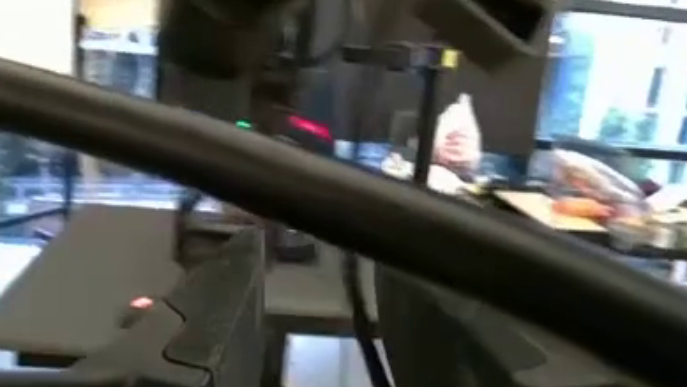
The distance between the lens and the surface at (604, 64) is 3.562 m.
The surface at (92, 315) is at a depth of 0.799 m.
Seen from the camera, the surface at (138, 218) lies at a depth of 1.184 m.
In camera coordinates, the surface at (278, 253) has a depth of 0.893 m.
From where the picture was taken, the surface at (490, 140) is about 3.391 m away.
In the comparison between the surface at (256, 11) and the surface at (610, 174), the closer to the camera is the surface at (256, 11).
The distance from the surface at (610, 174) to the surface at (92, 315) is 2.017 m.
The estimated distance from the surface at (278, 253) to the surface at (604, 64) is 3.252 m.
